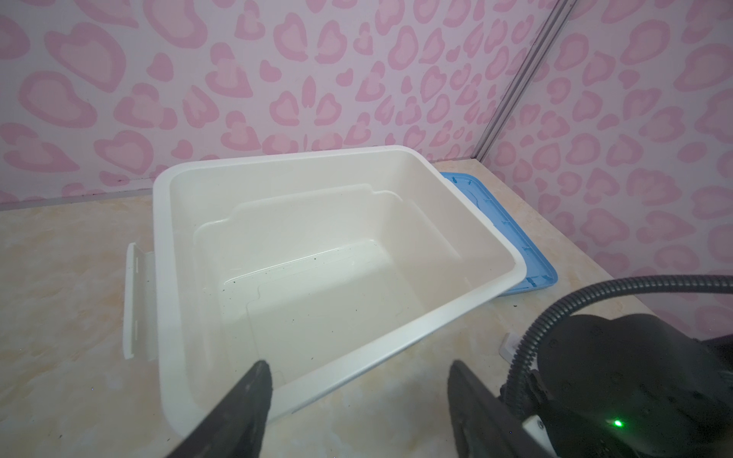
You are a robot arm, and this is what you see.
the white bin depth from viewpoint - 43.2 centimetres.
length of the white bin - 35.4 centimetres.
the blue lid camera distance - 51.2 centimetres.
